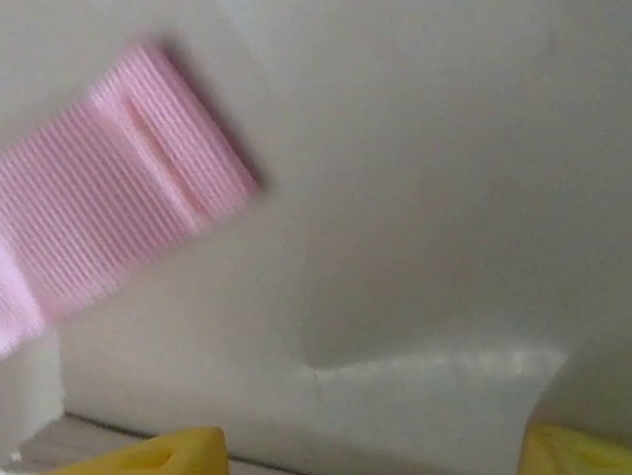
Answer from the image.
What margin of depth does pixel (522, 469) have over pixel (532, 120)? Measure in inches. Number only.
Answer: 0.9
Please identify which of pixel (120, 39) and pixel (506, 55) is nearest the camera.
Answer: pixel (506, 55)
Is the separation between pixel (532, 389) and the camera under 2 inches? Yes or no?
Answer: No
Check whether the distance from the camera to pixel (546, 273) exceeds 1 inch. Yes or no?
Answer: Yes
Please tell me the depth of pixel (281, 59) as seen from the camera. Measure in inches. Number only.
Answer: 3.2
